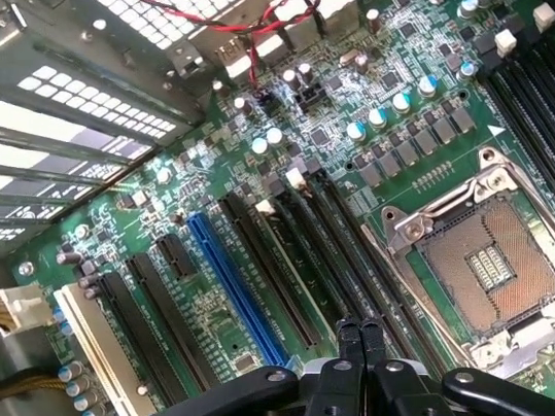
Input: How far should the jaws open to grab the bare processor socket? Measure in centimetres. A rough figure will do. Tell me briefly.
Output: 5 cm, roughly.
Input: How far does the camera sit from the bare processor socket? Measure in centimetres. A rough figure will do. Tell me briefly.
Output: Somewhere near 20 cm.
